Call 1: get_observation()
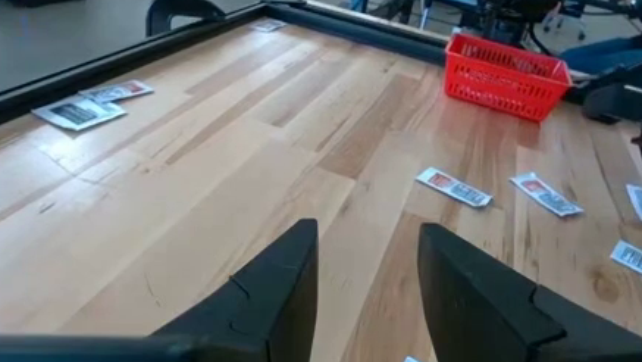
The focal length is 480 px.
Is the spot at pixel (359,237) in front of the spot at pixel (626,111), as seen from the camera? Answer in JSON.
{"estimate": true}
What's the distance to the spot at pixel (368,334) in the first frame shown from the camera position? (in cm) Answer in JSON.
{"estimate_cm": 27.2}
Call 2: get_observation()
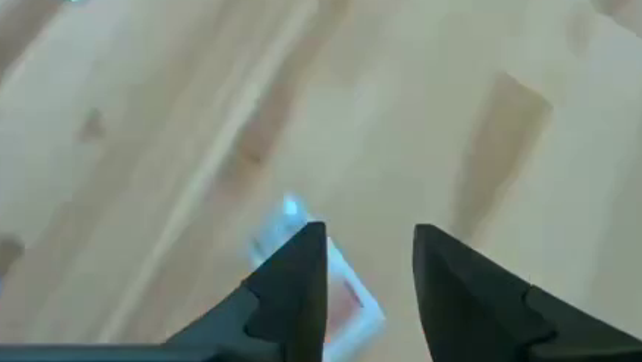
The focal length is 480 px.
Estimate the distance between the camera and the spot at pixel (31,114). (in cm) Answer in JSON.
{"estimate_cm": 18.4}
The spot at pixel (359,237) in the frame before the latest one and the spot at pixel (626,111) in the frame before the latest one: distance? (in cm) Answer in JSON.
{"estimate_cm": 26.8}
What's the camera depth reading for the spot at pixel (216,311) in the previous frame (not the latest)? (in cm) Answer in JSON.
{"estimate_cm": 6.5}
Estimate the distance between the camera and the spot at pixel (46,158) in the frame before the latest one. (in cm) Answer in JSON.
{"estimate_cm": 36.8}
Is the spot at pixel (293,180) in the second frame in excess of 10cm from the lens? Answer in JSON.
{"estimate": true}
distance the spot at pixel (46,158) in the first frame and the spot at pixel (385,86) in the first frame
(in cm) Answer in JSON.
{"estimate_cm": 38.6}
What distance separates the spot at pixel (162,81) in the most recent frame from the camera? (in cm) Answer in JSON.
{"estimate_cm": 19.8}
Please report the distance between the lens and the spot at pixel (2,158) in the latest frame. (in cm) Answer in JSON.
{"estimate_cm": 17.9}
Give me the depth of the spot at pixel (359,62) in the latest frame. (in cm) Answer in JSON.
{"estimate_cm": 21.9}
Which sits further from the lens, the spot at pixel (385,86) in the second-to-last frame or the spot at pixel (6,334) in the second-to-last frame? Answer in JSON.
{"estimate": "spot at pixel (385,86) in the second-to-last frame"}
